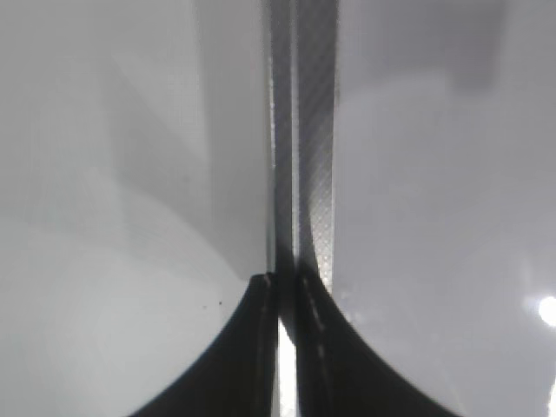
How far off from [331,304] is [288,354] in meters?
0.036

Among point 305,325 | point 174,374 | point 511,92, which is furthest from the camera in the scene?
point 174,374

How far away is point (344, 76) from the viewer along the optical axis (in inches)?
4.19

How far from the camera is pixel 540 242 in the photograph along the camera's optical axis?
0.430 ft

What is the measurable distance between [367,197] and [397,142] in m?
0.017

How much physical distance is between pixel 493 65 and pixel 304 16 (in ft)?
0.166

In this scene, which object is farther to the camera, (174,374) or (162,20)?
(174,374)

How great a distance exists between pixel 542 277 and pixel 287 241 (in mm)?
83

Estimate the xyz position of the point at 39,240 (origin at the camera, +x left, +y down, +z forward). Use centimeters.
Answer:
(6.4, 1.2, 11.6)

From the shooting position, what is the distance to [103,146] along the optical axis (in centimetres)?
11.0

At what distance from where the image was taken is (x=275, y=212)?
117 millimetres

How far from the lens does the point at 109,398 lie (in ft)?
0.446

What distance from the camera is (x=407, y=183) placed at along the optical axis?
12.0cm

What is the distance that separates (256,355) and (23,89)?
83 millimetres

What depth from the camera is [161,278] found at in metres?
0.124

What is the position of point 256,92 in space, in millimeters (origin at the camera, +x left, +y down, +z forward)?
(5, -26, 109)

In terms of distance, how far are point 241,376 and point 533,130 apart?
102 mm

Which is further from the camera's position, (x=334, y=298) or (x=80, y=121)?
(x=334, y=298)

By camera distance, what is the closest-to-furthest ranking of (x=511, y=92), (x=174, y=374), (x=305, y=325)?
(x=305, y=325) → (x=511, y=92) → (x=174, y=374)

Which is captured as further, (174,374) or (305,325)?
(174,374)

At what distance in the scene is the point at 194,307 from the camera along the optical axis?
0.128m

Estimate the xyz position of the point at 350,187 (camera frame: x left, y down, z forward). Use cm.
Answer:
(-2.0, -0.2, 11.6)

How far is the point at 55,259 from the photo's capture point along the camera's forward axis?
0.389 ft
